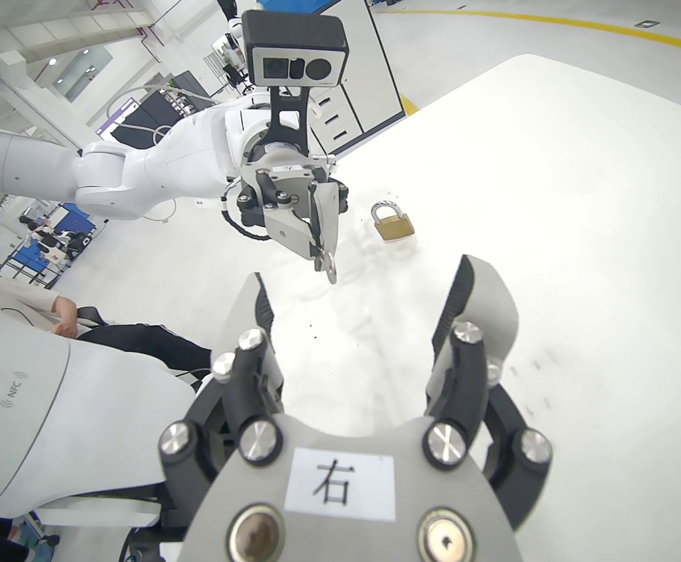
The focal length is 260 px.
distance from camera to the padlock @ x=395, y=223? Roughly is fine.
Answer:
33 cm
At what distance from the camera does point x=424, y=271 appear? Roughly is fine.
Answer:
30 cm
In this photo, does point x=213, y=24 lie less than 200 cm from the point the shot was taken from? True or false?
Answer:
false
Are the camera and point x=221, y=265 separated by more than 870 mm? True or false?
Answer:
true
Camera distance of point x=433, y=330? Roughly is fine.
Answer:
25 cm
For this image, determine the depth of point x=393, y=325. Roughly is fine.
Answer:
28 cm
